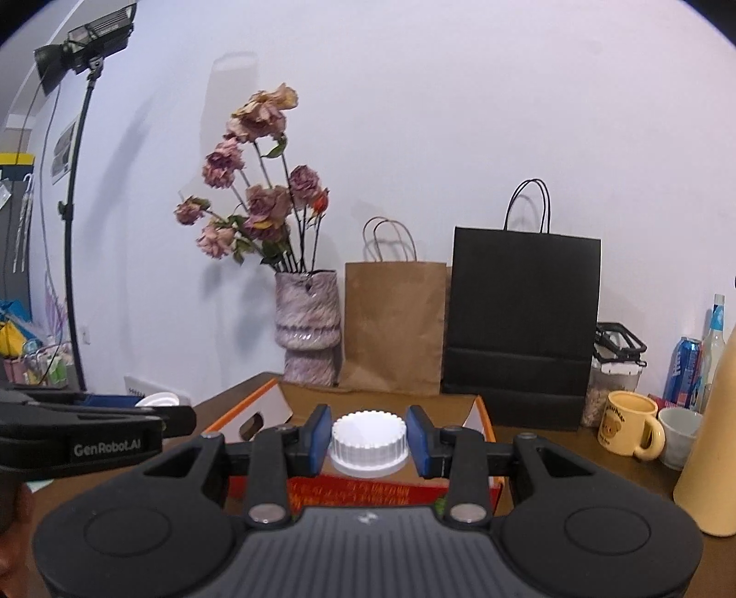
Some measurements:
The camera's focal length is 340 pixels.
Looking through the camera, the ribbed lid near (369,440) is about 12.8 cm away.
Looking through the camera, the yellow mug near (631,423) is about 39.3 cm away.
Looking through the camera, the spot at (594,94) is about 45.9 cm away.
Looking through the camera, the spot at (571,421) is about 50.2 cm away.
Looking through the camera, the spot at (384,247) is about 68.1 cm away.
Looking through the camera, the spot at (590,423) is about 50.5 cm away.
